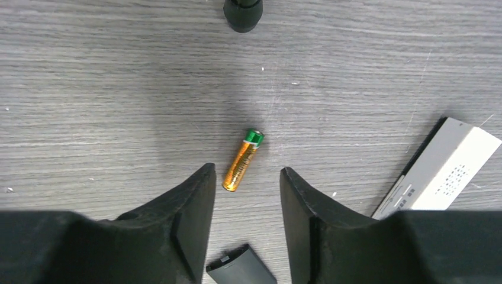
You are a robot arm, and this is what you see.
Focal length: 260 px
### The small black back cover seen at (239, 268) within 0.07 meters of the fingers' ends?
No.

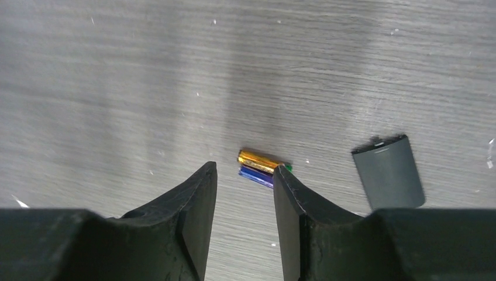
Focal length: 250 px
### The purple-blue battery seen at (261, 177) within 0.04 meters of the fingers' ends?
No.

